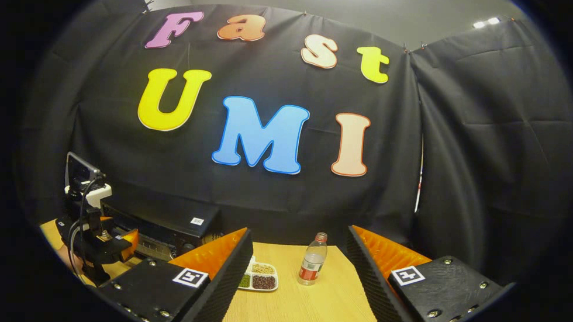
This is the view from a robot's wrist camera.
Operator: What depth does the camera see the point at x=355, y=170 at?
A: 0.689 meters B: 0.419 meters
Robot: A
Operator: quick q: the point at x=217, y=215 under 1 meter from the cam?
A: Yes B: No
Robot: A
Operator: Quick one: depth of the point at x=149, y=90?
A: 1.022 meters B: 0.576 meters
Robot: B
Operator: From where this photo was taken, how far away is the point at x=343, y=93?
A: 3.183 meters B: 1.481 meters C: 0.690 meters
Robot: C
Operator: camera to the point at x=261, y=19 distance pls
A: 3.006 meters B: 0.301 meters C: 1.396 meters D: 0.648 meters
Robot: D
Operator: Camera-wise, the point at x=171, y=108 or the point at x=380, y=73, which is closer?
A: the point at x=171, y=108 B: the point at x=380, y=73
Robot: A
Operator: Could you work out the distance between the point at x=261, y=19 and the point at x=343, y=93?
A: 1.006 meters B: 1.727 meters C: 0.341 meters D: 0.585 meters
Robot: D
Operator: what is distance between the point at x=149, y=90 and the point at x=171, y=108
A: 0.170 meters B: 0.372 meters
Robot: A
